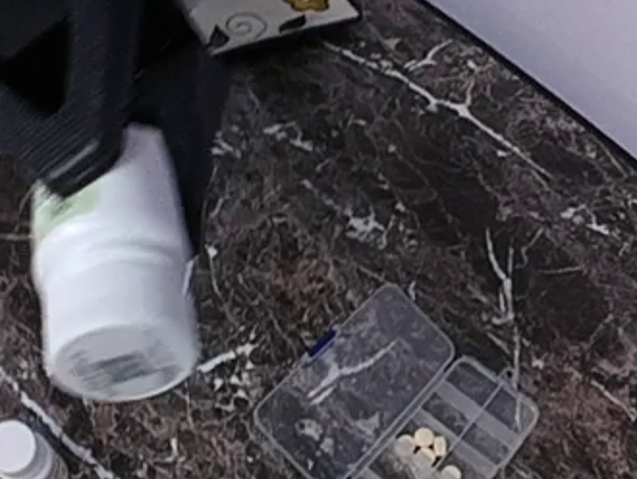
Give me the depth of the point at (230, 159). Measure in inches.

Close to 20.2 inches.

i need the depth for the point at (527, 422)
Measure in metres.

It's about 0.401 metres away.

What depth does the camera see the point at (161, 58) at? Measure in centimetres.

Estimated at 18.2 centimetres.

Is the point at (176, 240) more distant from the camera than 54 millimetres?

yes

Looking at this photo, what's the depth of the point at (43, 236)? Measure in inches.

Maybe 4.5 inches.

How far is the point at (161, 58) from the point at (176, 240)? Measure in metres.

My estimate is 0.086 metres.

